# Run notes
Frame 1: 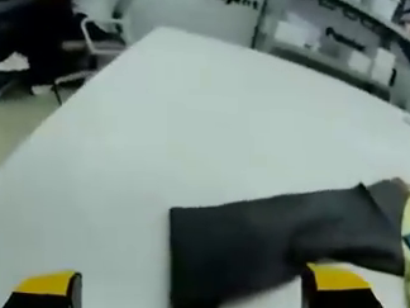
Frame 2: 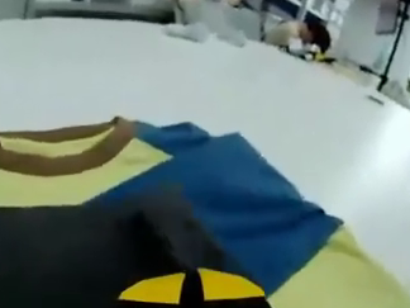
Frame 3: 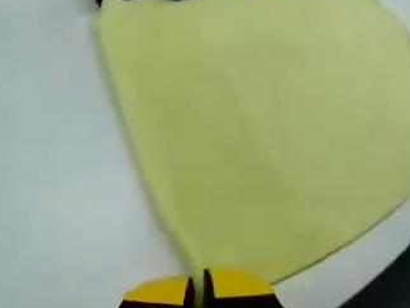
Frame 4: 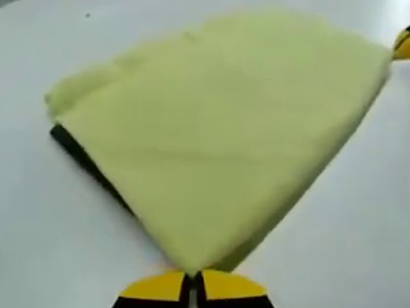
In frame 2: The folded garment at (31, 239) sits 0.1 meters from the camera.
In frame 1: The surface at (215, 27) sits 2.4 meters from the camera.
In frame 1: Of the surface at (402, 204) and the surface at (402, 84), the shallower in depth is the surface at (402, 204).
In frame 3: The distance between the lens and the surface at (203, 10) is 0.2 meters.
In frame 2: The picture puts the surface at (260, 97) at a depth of 0.4 meters.
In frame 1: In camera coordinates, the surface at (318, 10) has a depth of 2.2 meters.
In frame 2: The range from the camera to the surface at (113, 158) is 0.2 meters.
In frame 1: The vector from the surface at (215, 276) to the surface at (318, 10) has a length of 2.8 meters.
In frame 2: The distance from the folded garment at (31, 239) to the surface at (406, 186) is 0.4 meters.
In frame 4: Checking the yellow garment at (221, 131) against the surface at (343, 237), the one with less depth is the surface at (343, 237).
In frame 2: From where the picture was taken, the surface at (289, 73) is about 0.7 meters away.
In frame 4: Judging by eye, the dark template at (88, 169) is 0.2 meters from the camera.
